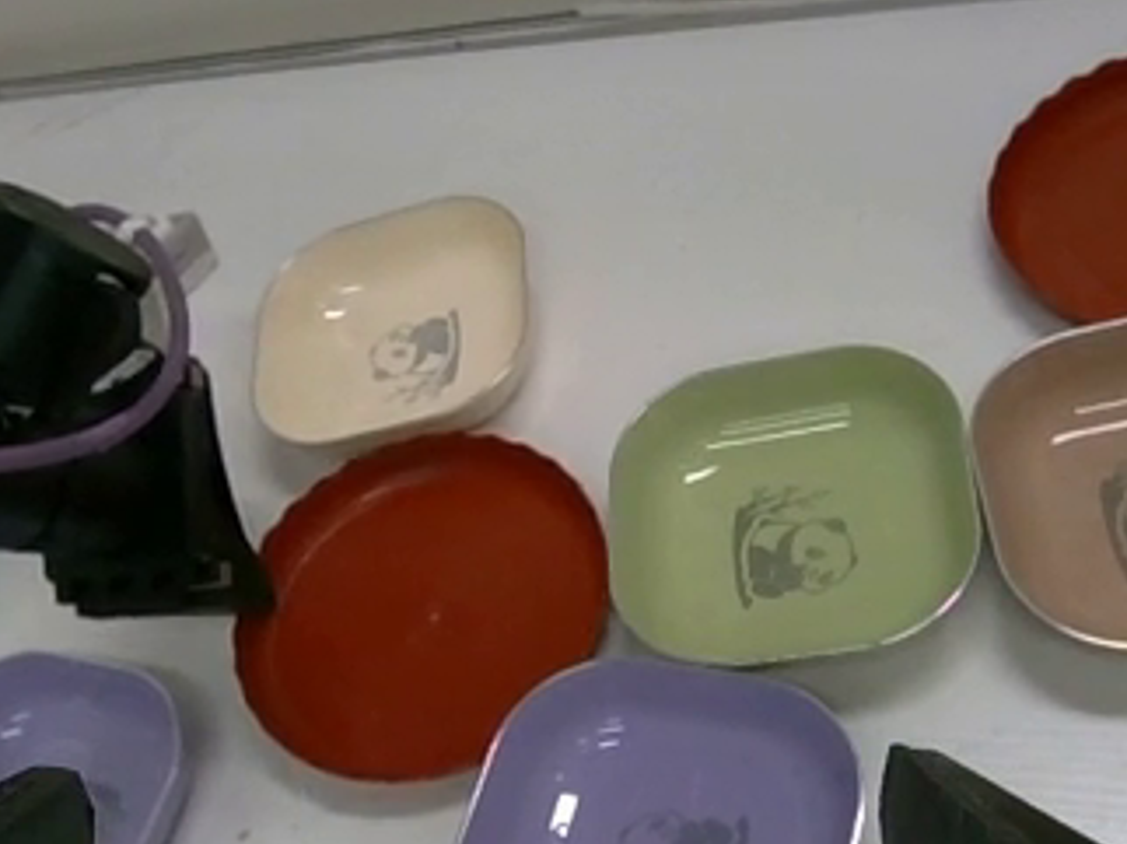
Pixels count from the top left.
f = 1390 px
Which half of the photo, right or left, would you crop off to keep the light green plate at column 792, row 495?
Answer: left
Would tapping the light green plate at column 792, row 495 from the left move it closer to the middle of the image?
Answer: no
